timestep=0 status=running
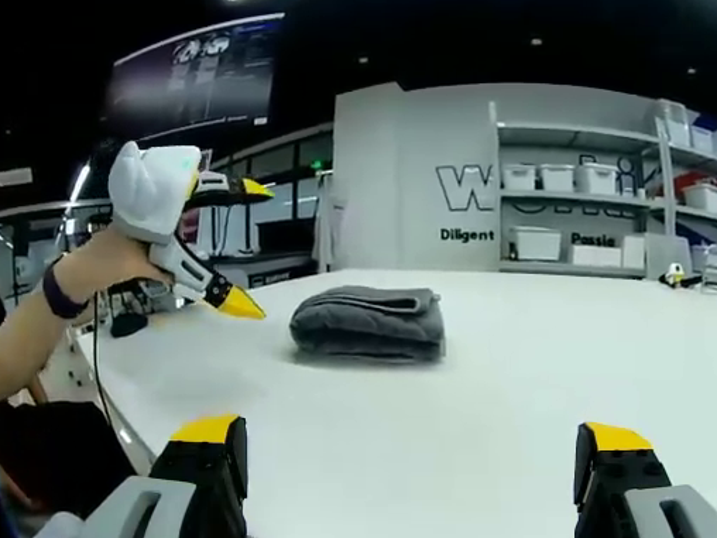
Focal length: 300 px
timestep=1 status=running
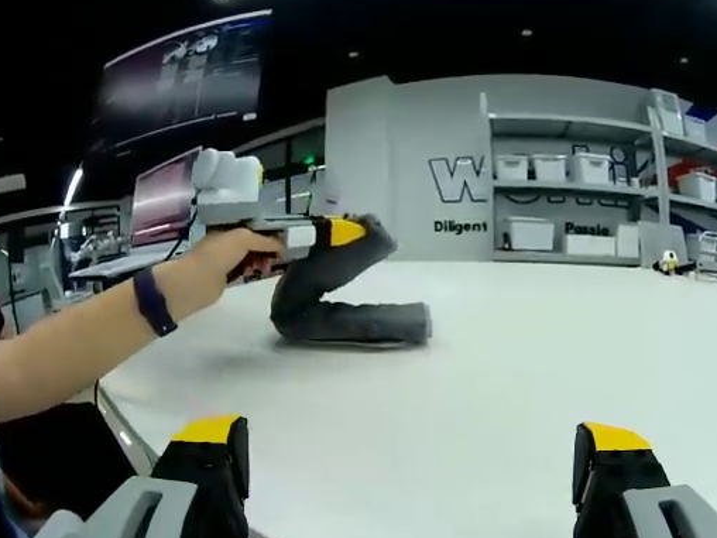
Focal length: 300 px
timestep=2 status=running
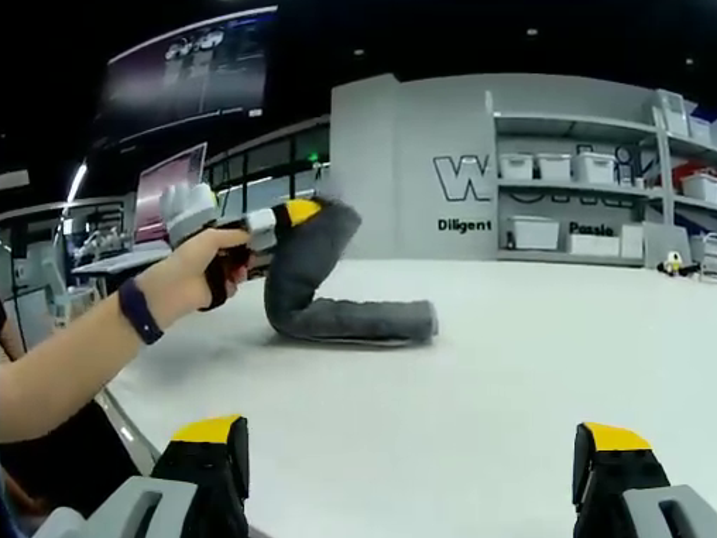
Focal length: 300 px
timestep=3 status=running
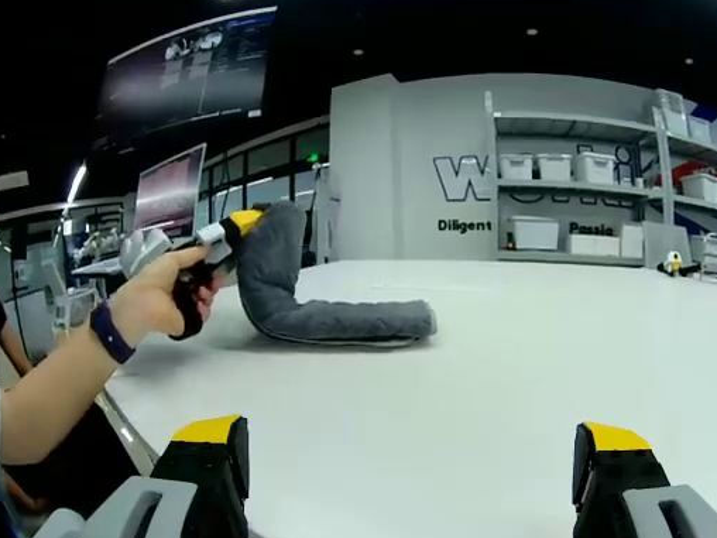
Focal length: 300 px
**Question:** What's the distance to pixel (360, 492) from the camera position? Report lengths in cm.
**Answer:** 12.6 centimetres.

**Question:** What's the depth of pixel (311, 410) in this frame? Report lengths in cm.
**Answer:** 21.4 centimetres.

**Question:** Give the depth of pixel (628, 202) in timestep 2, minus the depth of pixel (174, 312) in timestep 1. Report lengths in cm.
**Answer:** 170.1 centimetres.

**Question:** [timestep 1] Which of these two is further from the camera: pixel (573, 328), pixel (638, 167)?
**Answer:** Pixel (638, 167).

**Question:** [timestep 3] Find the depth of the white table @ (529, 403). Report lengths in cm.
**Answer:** 18.5 centimetres.

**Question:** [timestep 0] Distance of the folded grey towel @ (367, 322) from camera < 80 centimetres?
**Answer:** Yep.

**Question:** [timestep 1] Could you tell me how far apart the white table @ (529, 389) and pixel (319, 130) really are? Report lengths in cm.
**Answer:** 406.1 centimetres.

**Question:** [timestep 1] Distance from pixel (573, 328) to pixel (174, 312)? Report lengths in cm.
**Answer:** 47.2 centimetres.

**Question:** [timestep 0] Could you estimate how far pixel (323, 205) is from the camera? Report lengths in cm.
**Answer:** 286.7 centimetres.

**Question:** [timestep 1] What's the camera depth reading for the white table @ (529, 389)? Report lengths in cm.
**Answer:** 20.6 centimetres.

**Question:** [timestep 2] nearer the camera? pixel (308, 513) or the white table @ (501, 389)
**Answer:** Pixel (308, 513).

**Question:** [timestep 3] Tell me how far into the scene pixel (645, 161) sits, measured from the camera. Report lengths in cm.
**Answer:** 174.1 centimetres.

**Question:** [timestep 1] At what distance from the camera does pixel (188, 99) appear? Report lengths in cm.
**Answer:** 57.6 centimetres.

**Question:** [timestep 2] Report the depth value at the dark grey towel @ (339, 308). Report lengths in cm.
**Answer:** 35.4 centimetres.

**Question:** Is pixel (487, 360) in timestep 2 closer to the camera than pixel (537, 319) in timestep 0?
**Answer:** Yep.

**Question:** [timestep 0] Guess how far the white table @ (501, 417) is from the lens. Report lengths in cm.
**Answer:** 19.5 centimetres.

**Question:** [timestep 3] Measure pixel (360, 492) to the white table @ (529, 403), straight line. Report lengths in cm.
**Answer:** 14.7 centimetres.

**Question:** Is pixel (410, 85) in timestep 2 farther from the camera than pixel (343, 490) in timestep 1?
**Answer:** Yep.

